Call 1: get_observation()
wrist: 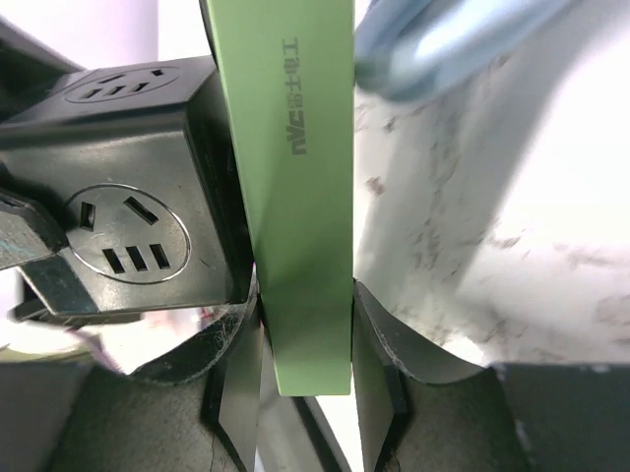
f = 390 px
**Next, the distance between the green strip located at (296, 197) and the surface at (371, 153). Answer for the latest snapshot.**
Around 6.5cm

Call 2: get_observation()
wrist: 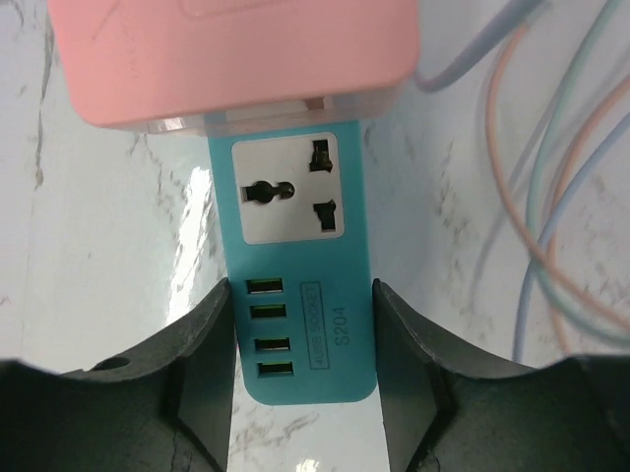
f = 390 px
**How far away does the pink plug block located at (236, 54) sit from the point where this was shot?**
Around 7.4cm

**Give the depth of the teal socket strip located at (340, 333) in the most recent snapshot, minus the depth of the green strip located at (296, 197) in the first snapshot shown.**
2.8cm

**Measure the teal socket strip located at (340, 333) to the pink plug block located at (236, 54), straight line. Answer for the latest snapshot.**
Around 9.2cm

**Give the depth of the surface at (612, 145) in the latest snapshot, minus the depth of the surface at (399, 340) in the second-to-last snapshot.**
5.5cm

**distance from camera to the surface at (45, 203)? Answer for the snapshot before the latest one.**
Around 9.2cm

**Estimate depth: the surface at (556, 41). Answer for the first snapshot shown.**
Around 9.1cm

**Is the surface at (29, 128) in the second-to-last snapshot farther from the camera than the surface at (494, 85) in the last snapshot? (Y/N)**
N

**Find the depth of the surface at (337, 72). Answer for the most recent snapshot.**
Around 7.3cm

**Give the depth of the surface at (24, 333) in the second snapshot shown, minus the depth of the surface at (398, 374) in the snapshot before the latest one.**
11.2cm

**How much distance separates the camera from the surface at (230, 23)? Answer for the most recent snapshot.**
Around 7.2cm

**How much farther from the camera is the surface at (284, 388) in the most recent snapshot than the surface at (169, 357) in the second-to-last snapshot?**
5.8cm

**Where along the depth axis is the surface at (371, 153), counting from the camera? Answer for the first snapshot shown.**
Around 15.7cm

